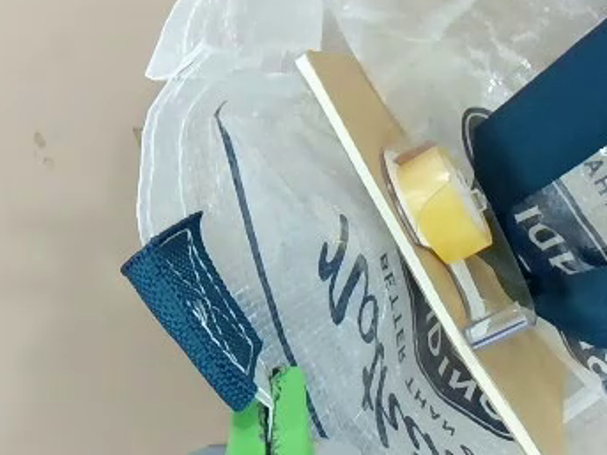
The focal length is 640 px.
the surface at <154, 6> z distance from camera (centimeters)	35
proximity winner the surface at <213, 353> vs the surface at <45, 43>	surface at <213, 353>
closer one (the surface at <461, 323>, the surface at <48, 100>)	surface at <461, 323>
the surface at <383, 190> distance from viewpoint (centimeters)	19
